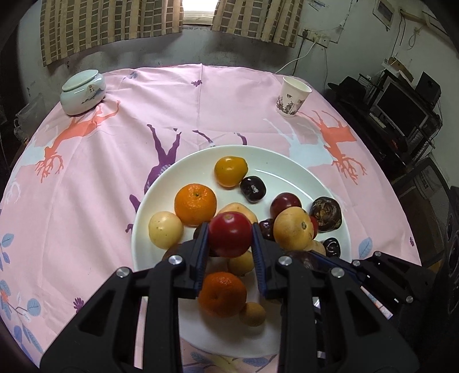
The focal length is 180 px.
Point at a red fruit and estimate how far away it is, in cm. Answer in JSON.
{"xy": [230, 229], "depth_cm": 10.4}
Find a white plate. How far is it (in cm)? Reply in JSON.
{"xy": [283, 176], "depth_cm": 24.6}
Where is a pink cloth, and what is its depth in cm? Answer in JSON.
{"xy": [82, 176], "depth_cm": 20.4}
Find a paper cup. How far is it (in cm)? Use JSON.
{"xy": [295, 91], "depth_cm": 32.2}
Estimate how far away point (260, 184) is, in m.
0.217
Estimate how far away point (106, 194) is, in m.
0.197
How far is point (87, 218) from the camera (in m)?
0.172
